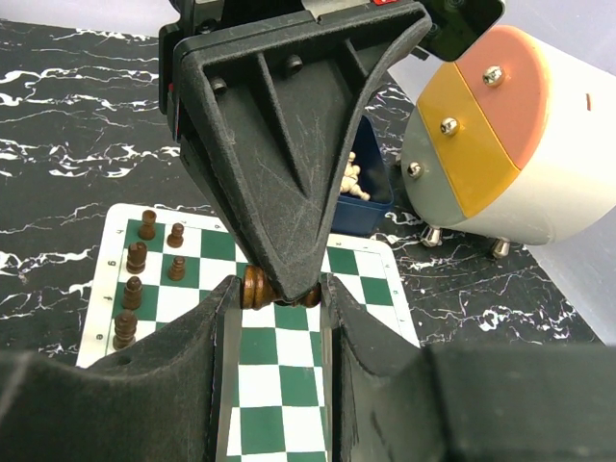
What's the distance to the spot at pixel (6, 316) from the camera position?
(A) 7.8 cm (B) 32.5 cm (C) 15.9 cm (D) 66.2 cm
B
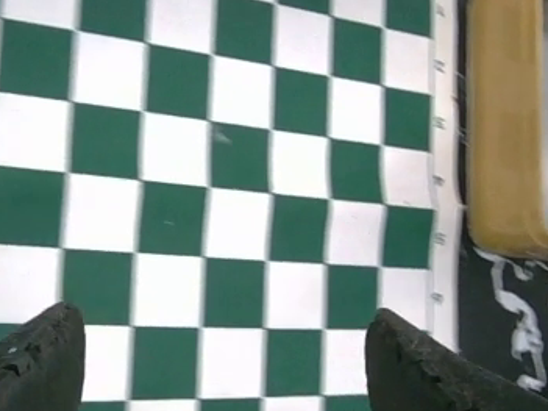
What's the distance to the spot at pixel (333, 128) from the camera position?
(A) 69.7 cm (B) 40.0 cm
B
